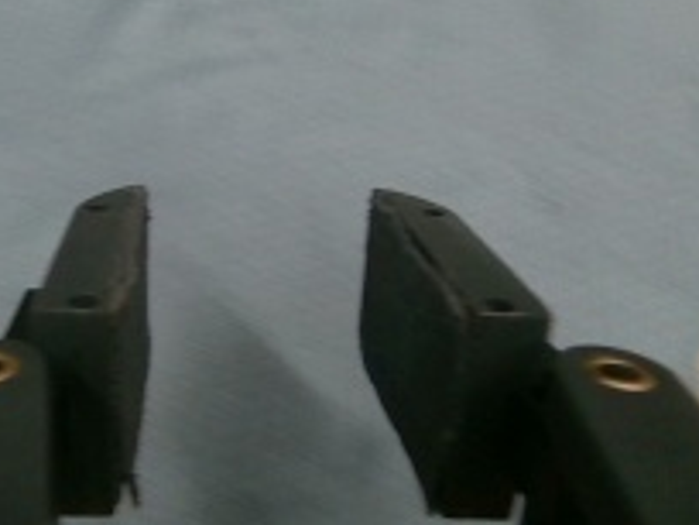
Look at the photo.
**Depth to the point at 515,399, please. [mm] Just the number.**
77

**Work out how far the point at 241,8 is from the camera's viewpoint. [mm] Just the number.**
167

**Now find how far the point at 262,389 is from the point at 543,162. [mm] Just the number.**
75

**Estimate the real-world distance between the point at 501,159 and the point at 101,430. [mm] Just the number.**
109

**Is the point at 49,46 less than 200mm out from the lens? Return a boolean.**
true

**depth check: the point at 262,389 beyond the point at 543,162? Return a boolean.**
false

